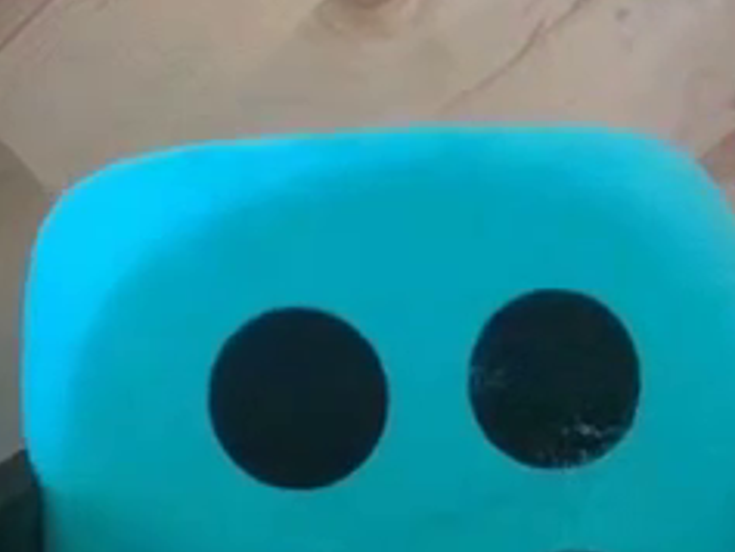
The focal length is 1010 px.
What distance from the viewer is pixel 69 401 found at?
0.307ft

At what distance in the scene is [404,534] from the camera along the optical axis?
0.096 meters

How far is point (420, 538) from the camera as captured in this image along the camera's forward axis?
0.096 m

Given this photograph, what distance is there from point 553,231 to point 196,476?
42mm

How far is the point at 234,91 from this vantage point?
176mm

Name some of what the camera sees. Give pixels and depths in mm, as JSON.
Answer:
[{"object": "teal die", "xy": [401, 488], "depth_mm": 96}]

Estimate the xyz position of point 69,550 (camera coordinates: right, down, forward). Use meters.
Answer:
(-0.028, 0.026, 0.093)

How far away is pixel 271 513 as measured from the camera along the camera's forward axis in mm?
95

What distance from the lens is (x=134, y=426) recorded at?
94mm

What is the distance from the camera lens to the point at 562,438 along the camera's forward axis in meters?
0.098

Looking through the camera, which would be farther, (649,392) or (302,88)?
(302,88)

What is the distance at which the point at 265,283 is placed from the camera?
0.314 ft

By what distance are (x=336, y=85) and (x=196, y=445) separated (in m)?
0.098

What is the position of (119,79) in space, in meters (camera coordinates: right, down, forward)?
(-0.043, -0.034, 0.174)

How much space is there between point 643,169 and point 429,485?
0.124 ft

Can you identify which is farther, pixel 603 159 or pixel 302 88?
pixel 302 88

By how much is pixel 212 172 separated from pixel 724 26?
0.122 m
